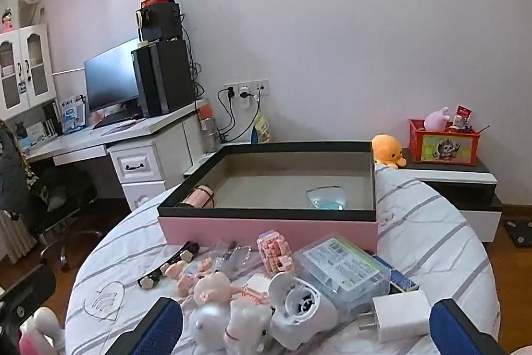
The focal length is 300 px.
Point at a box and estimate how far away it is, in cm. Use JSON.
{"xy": [260, 184], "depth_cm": 51.4}
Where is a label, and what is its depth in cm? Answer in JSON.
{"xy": [337, 258], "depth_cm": 29.0}
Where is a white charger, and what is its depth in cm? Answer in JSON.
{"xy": [401, 316], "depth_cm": 23.3}
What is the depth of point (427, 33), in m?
1.17
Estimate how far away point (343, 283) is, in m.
0.26
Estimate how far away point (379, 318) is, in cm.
23.5
